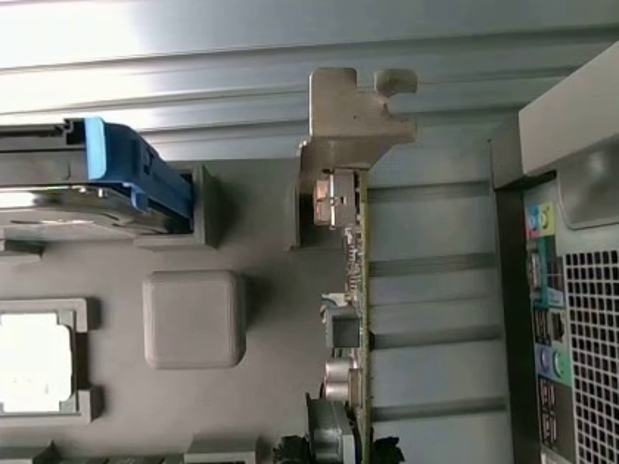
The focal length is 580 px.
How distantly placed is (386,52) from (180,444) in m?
0.239

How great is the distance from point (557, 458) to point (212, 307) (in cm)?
20.3

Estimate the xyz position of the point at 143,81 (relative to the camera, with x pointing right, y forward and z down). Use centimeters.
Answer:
(-9.0, 32.2, -8.1)

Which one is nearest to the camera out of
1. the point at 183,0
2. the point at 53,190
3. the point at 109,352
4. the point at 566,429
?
the point at 53,190

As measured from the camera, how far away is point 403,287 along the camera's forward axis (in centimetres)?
31.5

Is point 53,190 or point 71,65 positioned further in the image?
point 71,65

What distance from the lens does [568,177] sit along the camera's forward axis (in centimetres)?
25.7

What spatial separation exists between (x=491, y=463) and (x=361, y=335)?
202mm

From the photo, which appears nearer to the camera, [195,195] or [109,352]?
[195,195]

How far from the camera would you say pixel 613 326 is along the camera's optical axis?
8.71 inches

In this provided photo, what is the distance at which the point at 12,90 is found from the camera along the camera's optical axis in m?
0.321

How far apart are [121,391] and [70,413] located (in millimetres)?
28

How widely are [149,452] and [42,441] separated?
0.057 m

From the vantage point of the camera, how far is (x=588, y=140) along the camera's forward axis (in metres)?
0.208

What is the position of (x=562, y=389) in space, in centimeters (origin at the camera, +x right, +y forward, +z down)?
(11.9, 26.8, 7.4)

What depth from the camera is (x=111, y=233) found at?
0.871 ft

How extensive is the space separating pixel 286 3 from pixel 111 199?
19.3 cm

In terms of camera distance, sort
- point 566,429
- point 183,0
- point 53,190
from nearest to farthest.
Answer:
point 53,190 → point 566,429 → point 183,0

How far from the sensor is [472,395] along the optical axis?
0.310 m

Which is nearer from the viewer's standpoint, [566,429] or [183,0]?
[566,429]

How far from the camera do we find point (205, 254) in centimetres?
31.0

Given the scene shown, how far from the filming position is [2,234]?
0.825 feet

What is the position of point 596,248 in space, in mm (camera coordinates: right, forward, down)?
(116, 234, 7)
